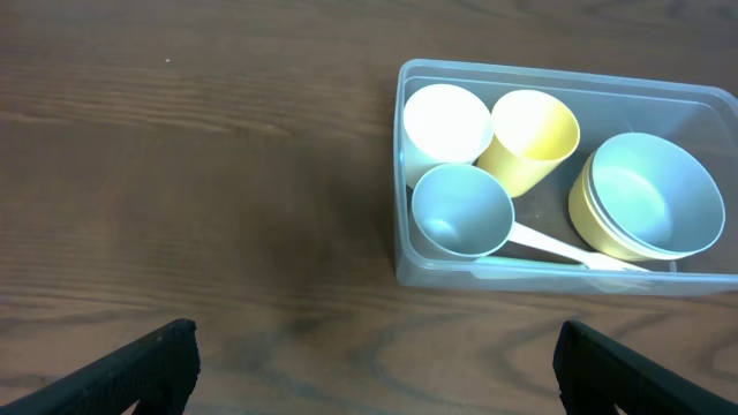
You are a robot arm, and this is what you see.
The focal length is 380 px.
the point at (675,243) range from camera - 34.0 cm
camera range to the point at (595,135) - 39.3 cm
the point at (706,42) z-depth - 52.9 cm
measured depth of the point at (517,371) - 30.9 cm
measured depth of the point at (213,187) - 35.5 cm
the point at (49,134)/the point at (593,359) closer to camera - the point at (593,359)
